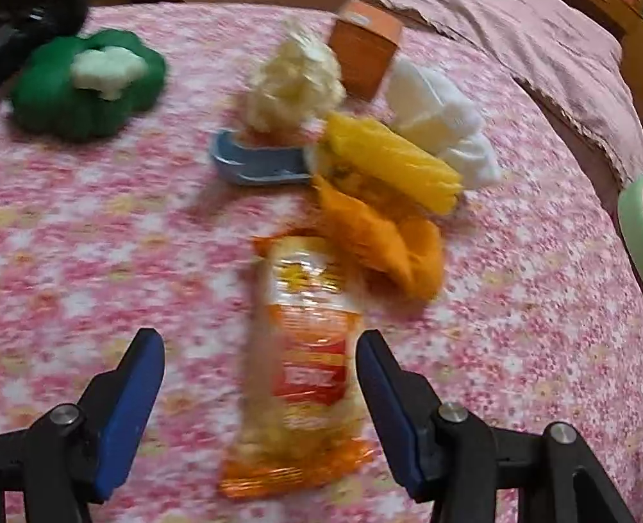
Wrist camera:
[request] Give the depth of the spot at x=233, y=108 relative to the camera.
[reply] ~21.1 centimeters
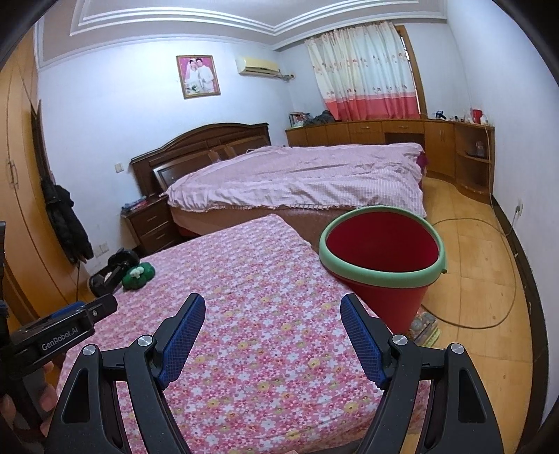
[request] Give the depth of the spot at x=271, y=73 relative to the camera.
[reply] ~281.9 centimeters
